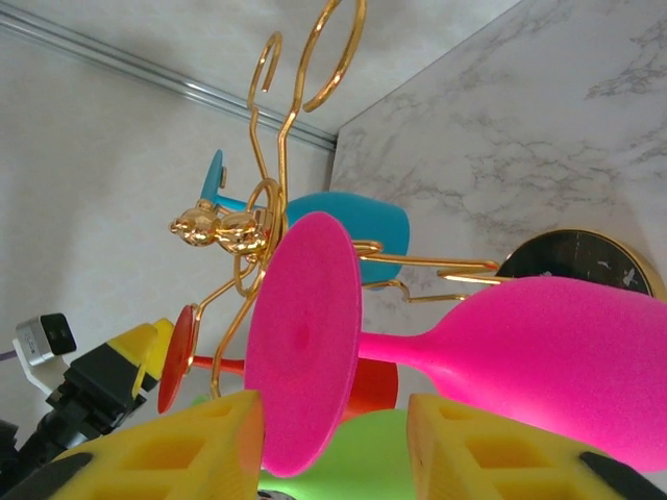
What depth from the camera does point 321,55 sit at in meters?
0.664

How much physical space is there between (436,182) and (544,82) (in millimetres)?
177

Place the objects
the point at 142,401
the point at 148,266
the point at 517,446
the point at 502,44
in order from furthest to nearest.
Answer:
1. the point at 148,266
2. the point at 502,44
3. the point at 142,401
4. the point at 517,446

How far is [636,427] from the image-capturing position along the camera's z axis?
15.3cm

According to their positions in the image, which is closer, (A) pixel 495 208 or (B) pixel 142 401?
(B) pixel 142 401

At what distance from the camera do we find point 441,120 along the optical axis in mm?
588

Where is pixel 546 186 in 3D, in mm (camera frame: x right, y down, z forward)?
(215, -67, 411)

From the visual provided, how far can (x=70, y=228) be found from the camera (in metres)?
0.713

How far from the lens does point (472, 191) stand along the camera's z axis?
1.645 feet

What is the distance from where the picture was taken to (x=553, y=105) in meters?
0.424

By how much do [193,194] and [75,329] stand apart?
32.3 centimetres

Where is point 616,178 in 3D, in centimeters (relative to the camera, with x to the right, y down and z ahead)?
(24.5, -6.5, 35.1)

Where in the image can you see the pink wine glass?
(562, 358)

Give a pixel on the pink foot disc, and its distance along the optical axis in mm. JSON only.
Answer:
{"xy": [307, 338], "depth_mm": 117}

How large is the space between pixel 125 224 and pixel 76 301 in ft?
0.520

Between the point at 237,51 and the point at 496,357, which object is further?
the point at 237,51

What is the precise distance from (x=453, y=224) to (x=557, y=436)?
469mm

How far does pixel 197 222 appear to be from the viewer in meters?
0.206

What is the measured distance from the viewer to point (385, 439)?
0.741 ft
